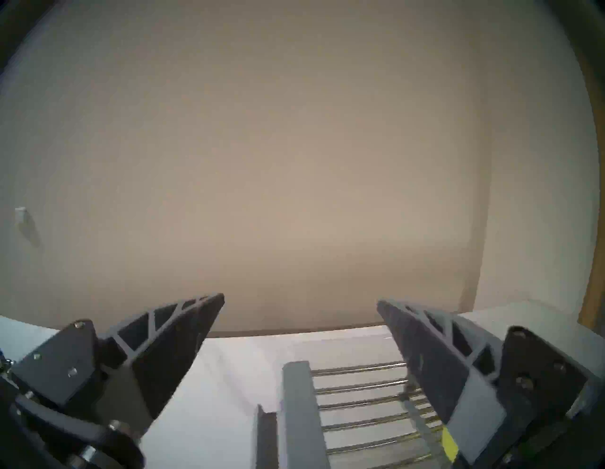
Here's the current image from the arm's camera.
lens-to-spot at (266, 312) distance ... 38.3 inches
lens-to-spot at (149, 331) distance ... 2.7 inches
lens-to-spot at (432, 111) distance ... 37.0 inches
